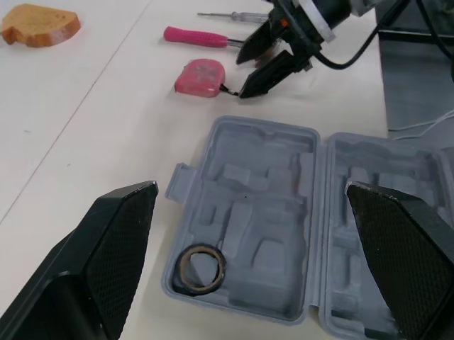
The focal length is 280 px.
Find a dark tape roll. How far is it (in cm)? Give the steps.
Position in the image: (193, 290)
Endpoints: (200, 244), (200, 295)
Size in the image = 295 − 244 = 51 px
Real size ≈ 4.2 cm
Distance = focal length × real size / size in the image = 280 × 4.2 / 51 = 23.1 cm
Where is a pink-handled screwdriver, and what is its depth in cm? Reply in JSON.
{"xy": [207, 39], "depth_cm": 41.4}
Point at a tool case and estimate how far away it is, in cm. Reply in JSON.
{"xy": [264, 200], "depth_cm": 27.4}
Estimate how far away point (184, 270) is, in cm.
23.9
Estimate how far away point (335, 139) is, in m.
0.294
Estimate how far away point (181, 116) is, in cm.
35.0
